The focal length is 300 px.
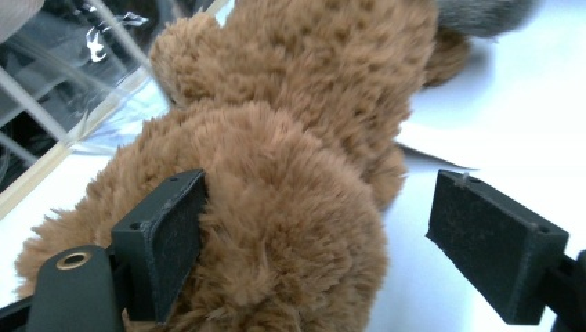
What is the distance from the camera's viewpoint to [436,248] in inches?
6.99

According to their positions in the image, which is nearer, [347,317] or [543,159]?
[347,317]

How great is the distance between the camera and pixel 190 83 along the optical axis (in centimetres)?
15.4

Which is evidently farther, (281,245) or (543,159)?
(543,159)

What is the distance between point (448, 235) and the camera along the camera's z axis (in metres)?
0.092

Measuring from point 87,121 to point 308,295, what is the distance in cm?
38.9

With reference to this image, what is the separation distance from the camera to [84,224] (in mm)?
100

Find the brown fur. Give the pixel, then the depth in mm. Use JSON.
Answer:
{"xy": [289, 208], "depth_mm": 93}

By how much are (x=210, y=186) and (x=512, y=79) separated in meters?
0.265

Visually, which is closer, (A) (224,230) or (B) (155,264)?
(B) (155,264)

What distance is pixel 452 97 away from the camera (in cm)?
24.8

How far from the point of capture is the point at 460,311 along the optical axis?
154 mm

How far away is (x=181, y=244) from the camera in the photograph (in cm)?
7.7

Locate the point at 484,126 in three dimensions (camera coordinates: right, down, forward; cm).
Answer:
(14.2, -3.0, 22.2)

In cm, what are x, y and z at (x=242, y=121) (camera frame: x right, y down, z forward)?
(-1.9, -1.7, 11.1)

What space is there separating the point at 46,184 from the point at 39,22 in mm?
166

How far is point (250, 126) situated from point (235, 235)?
0.040 meters

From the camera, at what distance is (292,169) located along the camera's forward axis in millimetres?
97
